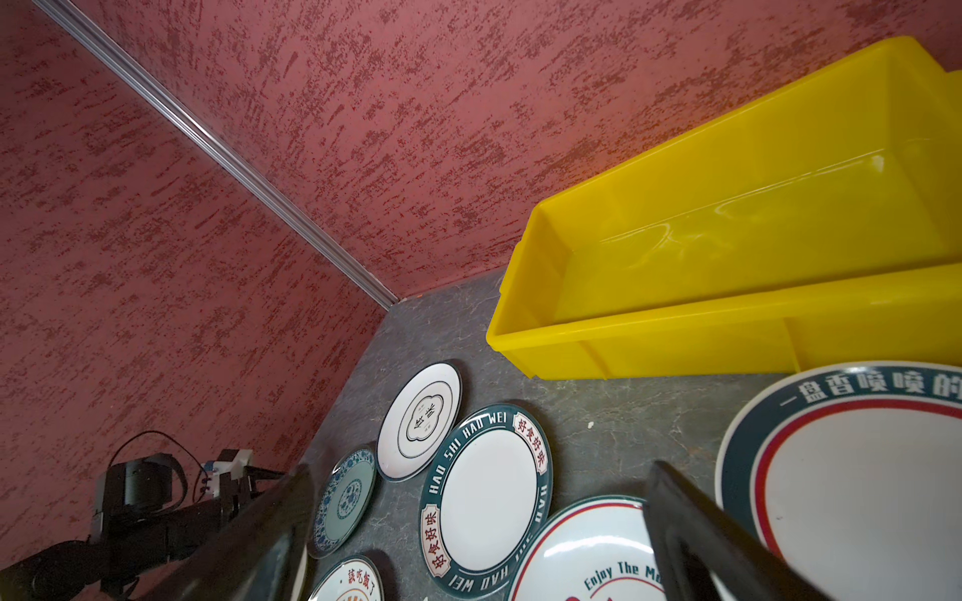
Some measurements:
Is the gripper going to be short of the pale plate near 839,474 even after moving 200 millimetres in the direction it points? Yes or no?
No
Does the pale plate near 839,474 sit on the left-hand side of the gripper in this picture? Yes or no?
No
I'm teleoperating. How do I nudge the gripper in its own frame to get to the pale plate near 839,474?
Right: 230 millimetres, down: 102 millimetres and forward: 82 millimetres
